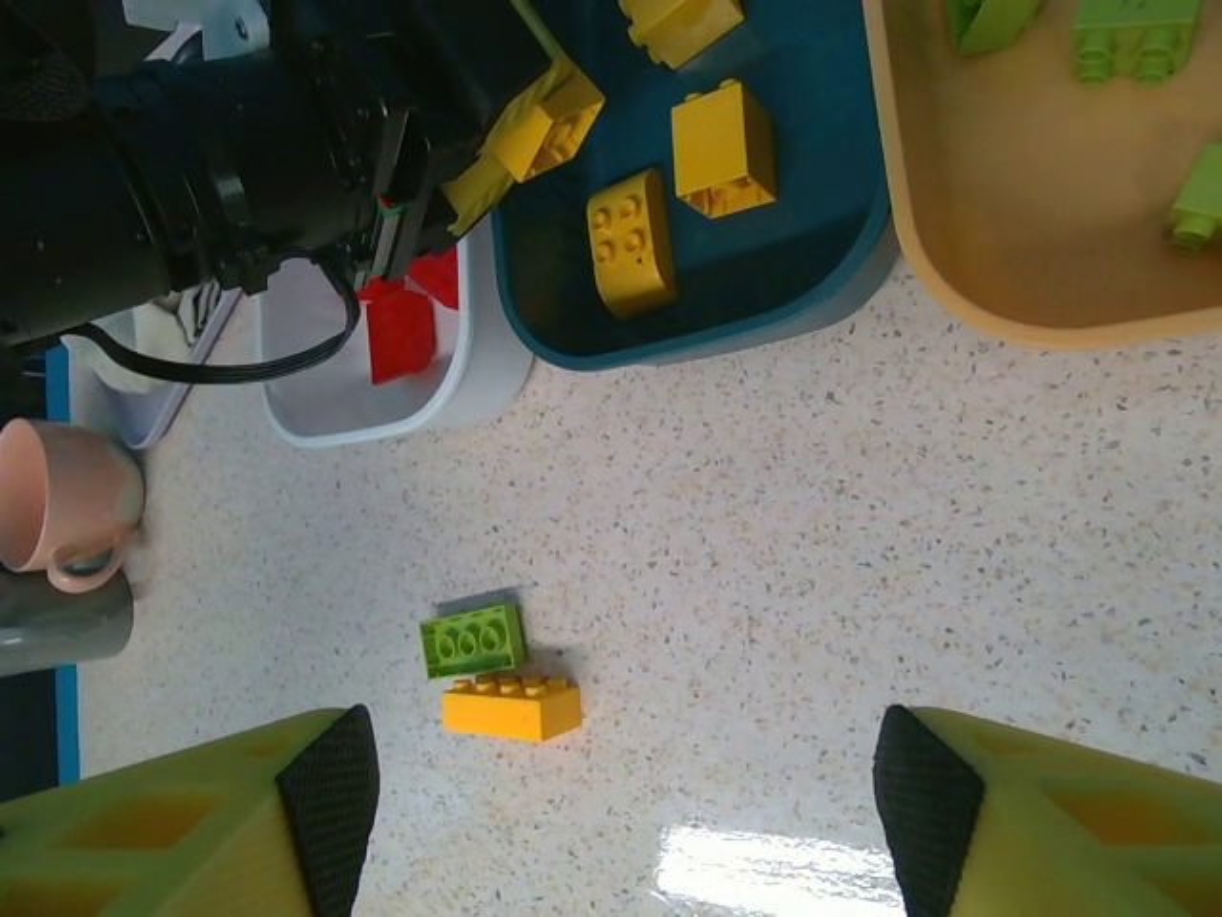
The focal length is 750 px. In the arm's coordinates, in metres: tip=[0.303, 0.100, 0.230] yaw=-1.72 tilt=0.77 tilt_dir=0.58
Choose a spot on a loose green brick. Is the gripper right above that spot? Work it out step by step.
Loose green brick: pixel (474, 640)
Going straight down, the gripper lands at: (945, 596)
Error right in the image ~ -0.227 m
Error up in the image ~ -0.031 m
Image right, in the arm's axes = (cos(yaw), sin(yaw)) = (cos(-1.72), sin(-1.72)) = (-0.149, -0.989)
Image up, in the arm's axes = (-sin(yaw), cos(yaw)) = (0.989, -0.149)
Move = error right * image right + error up * image up = -0.227 * (-0.149, -0.989) + (-0.031) * (0.989, -0.149) = (0.003, 0.229) m
Target = tip + move = (0.303, 0.100) + (0.003, 0.229) = (0.306, 0.329) m
Distance to move = sqrt(0.003**2 + 0.229**2) = 0.229 m
Lined up (within 0.02 m)? 0.229 >= 0.02, so no
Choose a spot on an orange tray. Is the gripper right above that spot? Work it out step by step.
Orange tray: pixel (993, 268)
Going straight down, the gripper lands at: (945, 596)
Error right in the image ~ 0.024 m
Error up in the image ~ 0.117 m
Image right, in the arm's axes = (cos(yaw), sin(yaw)) = (cos(-1.72), sin(-1.72)) = (-0.149, -0.989)
Image up, in the arm's axes = (-sin(yaw), cos(yaw)) = (0.989, -0.149)
Move = error right * image right + error up * image up = 0.024 * (-0.149, -0.989) + 0.117 * (0.989, -0.149) = (0.112, -0.041) m
Target = tip + move = (0.303, 0.100) + (0.112, -0.041) = (0.415, 0.059) m
Distance to move = sqrt(0.112**2 + (-0.041)**2) = 0.119 m
Lined up (within 0.02 m)? 0.119 >= 0.02, so no
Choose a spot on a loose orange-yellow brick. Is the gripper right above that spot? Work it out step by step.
Loose orange-yellow brick: pixel (510, 711)
Going straight down, the gripper lands at: (945, 596)
Error right in the image ~ -0.185 m
Error up in the image ~ -0.058 m
Image right, in the arm's axes = (cos(yaw), sin(yaw)) = (cos(-1.72), sin(-1.72)) = (-0.149, -0.989)
Image up, in the arm's axes = (-sin(yaw), cos(yaw)) = (0.989, -0.149)
Move = error right * image right + error up * image up = -0.185 * (-0.149, -0.989) + (-0.058) * (0.989, -0.149) = (-0.030, 0.192) m
Target = tip + move = (0.303, 0.100) + (-0.030, 0.192) = (0.273, 0.292) m
Distance to move = sqrt((-0.030)**2 + 0.192**2) = 0.194 m
Lined up (within 0.02 m)? 0.194 >= 0.02, so no
